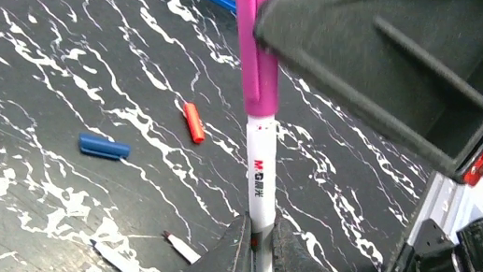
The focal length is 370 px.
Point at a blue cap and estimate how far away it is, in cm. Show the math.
Location: (92, 145)
Endpoints: (80, 142), (129, 152)
Size in pixels = √((129 - 80)² + (152 - 142)²) = 50 px
Physical size ≈ 4.0 cm
Depth = focal length × physical size / size in pixels = 370 × 4.0 / 50 = 29.6 cm
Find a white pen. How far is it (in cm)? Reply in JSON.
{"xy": [180, 246], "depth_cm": 31.3}
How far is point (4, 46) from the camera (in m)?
0.313
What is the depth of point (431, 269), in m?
0.445
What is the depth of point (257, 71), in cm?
10.7
